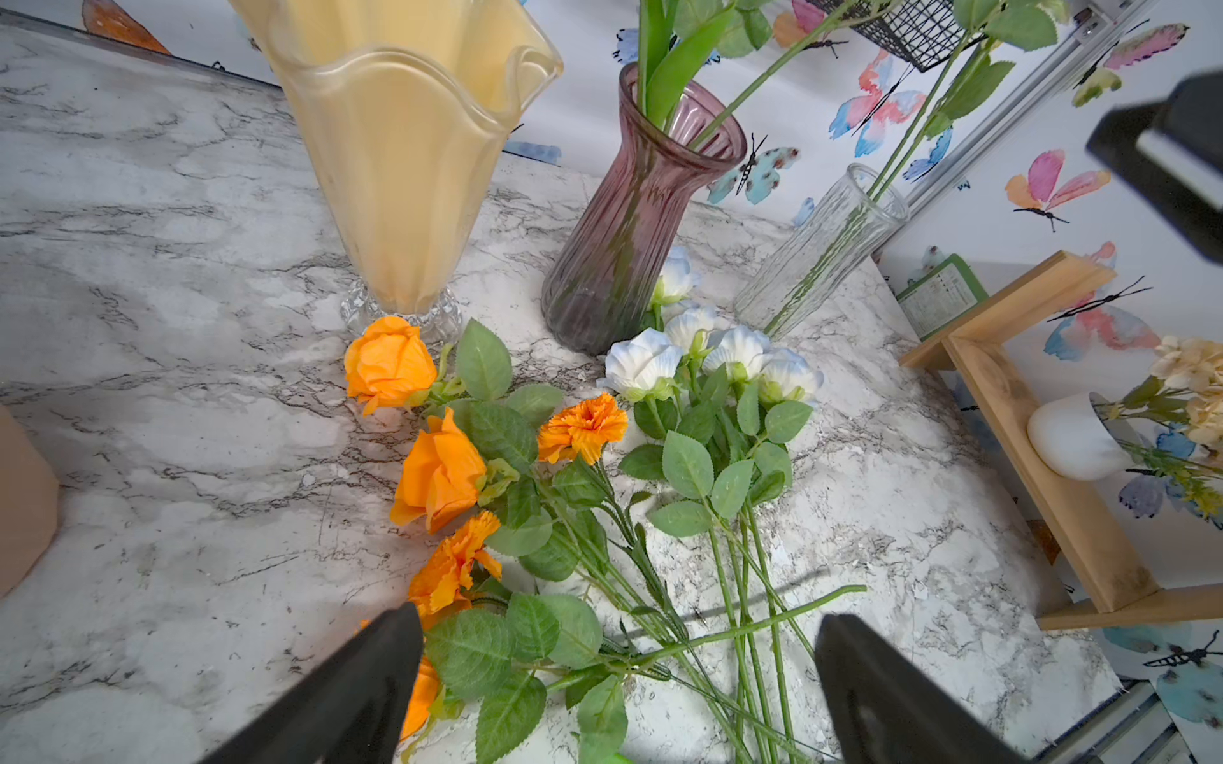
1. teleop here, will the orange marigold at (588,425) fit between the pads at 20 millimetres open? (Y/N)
N
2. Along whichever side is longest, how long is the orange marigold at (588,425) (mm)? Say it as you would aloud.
Sixty-one millimetres
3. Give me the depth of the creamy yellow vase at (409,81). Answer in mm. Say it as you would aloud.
One hundred seventy-six millimetres
